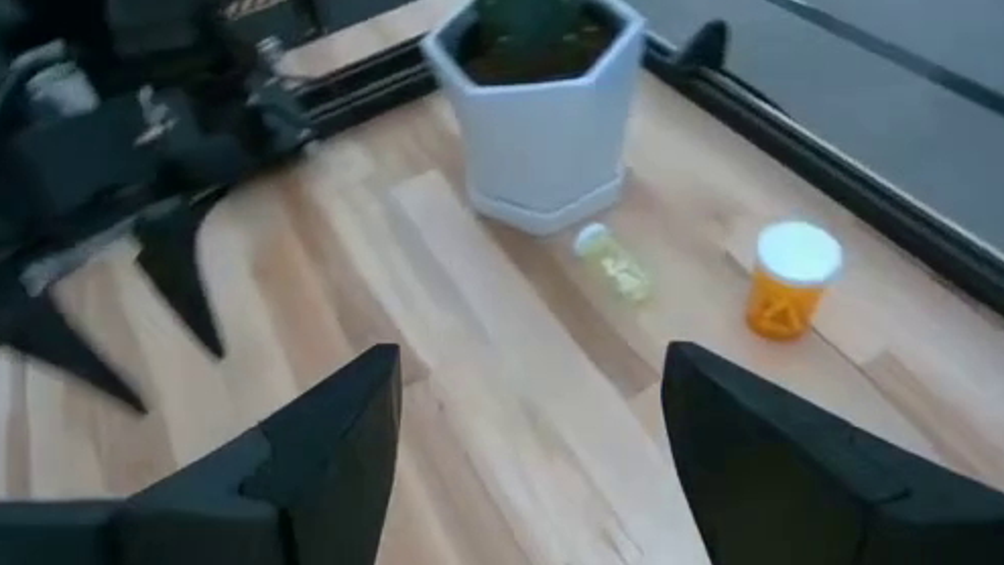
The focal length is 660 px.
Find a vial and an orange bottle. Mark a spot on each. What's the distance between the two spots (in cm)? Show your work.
Vial: at (614, 265), depth ≈ 47.3 cm
Orange bottle: at (791, 281), depth ≈ 37.0 cm
Difference in the image plane ≈ 7.9 cm
Depth difference = 47.3 - 37.0 = 10.3 cm
Total distance = sqrt(difference in the image plane^2 + depth difference^2) = sqrt(7.9^2 + 10.3^2) = 13.0 cm
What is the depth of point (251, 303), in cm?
50.4
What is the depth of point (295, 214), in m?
0.566
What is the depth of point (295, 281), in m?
0.512
